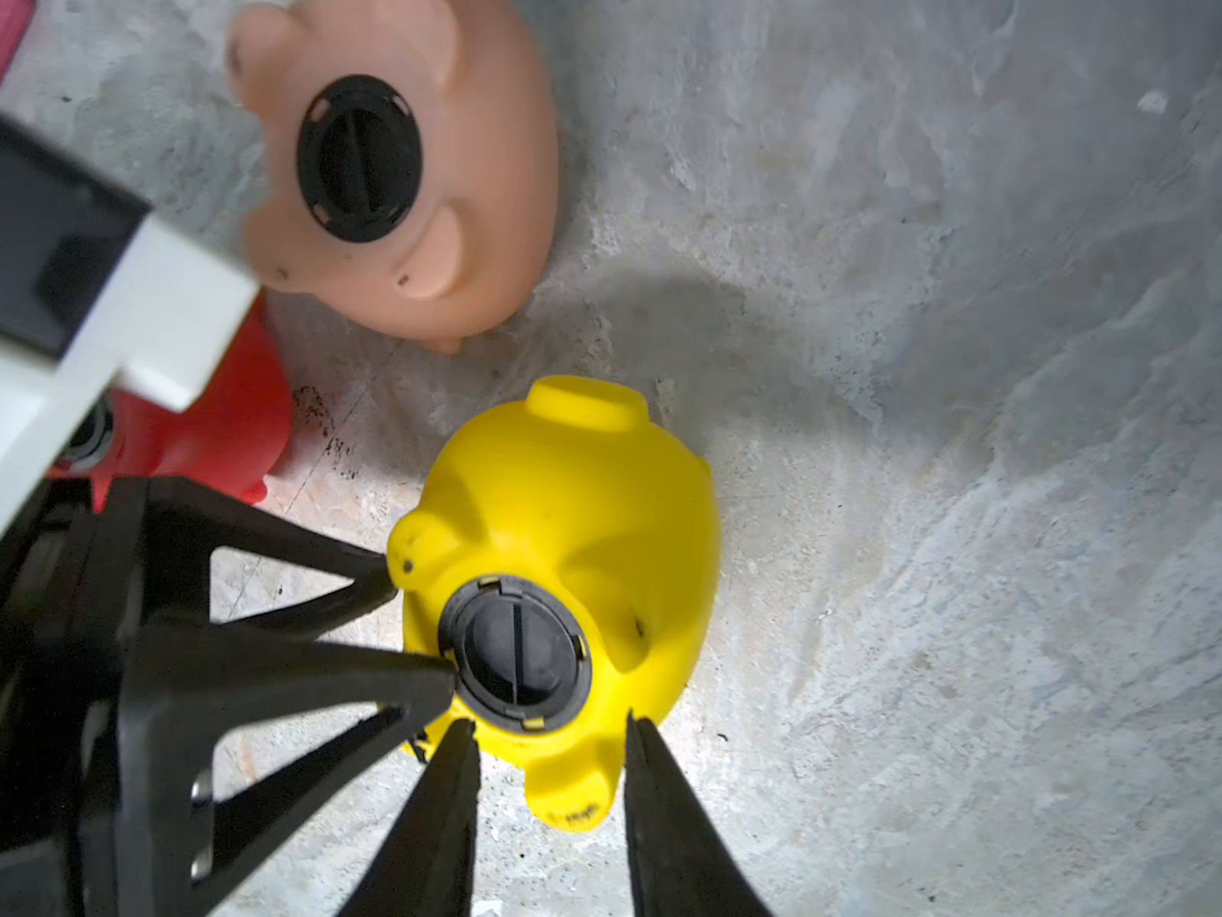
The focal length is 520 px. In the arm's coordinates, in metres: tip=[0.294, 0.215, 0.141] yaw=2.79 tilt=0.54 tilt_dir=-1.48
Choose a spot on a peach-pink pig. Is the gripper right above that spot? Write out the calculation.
Peach-pink pig: pixel (474, 199)
Where the gripper would land: (582, 658)
Error right in the picture ≈ -0.034 m
Error up in the picture ≈ 0.123 m
Picture right, in the arm's axes = (cos(yaw), sin(yaw)) = (cos(2.79), sin(2.79)) = (-0.939, 0.344)
Picture up, in the arm's axes = (-sin(yaw), cos(yaw)) = (-0.344, -0.939)
Move = error right × picture right + error up × picture up = -0.034 × (-0.939, 0.344) + 0.123 × (-0.344, -0.939) = (-0.010, -0.127) m
Goal = tip + move = (0.294, 0.215) + (-0.010, -0.127) = (0.284, 0.088) m
Distance to move = √((-0.010)² + (-0.127)²) = 0.127 m
Lined up (within 0.02 m)? 0.127 ≥ 0.02, so no
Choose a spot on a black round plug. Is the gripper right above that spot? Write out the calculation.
Black round plug: pixel (515, 650)
Where the gripper would land: (582, 658)
Error right in the picture ≈ -0.020 m
Error up in the picture ≈ -0.001 m
Picture right, in the arm's axes = (cos(yaw), sin(yaw)) = (cos(2.79), sin(2.79)) = (-0.939, 0.344)
Picture up, in the arm's axes = (-sin(yaw), cos(yaw)) = (-0.344, -0.939)
Move = error right × picture right + error up × picture up = -0.020 × (-0.939, 0.344) + (-0.001) × (-0.344, -0.939) = (0.019, -0.006) m
Goal = tip + move = (0.294, 0.215) + (0.019, -0.006) = (0.313, 0.209) m
Distance to move = √(0.019² + (-0.006)²) = 0.01992 m
Lined up (within 0.02 m)? 0.01992 < 0.02, so yes
